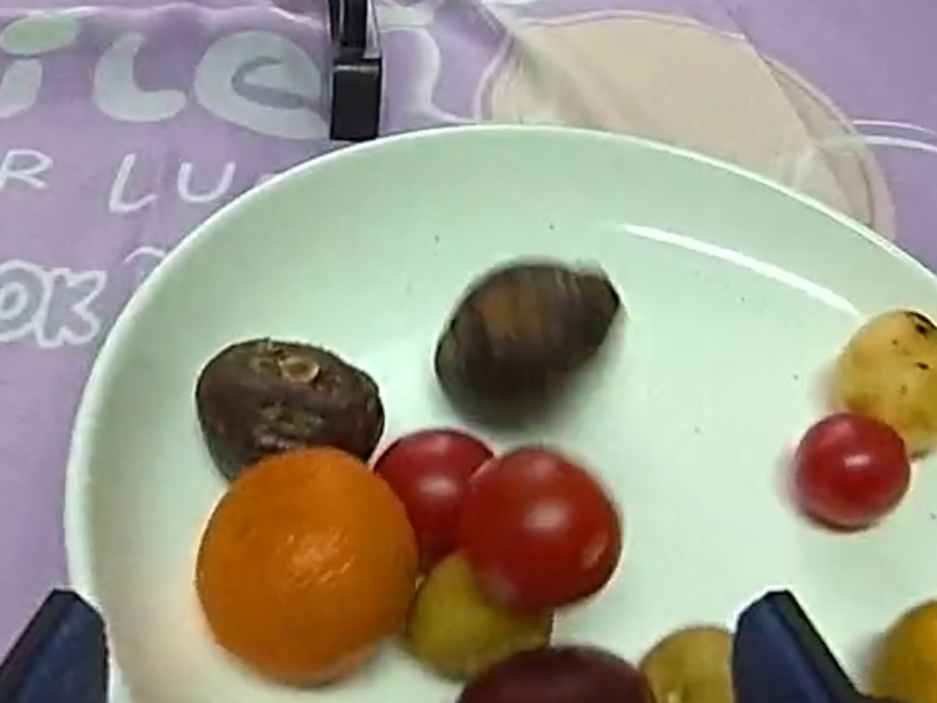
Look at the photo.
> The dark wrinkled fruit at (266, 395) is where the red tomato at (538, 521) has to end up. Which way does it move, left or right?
Left.
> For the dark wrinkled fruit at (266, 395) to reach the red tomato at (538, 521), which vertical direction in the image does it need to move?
Down.
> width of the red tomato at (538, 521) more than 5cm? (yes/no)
No.
